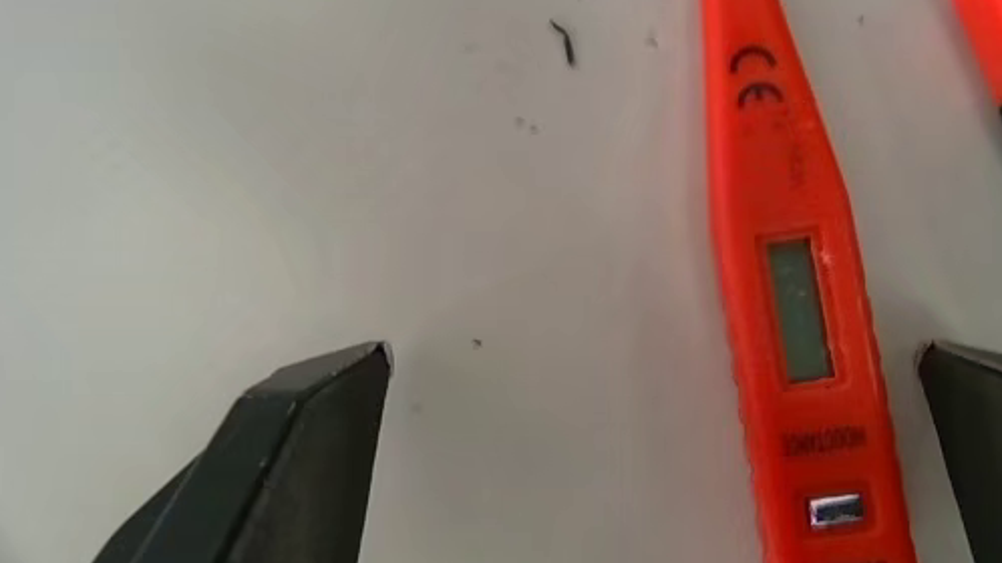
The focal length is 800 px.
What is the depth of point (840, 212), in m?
0.10
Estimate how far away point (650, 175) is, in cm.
10.4
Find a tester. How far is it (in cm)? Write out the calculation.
Location: (795, 308)
Endpoints: (721, 285), (860, 261)
Apparent span = sqrt((860 - 721)^2 + (285 - 261)^2) = 141 px
Real span ≈ 1.7 cm
Depth = focal length * real span / apparent span = 800 * 1.7 / 141 = 9.6 cm
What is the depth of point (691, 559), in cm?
10.0
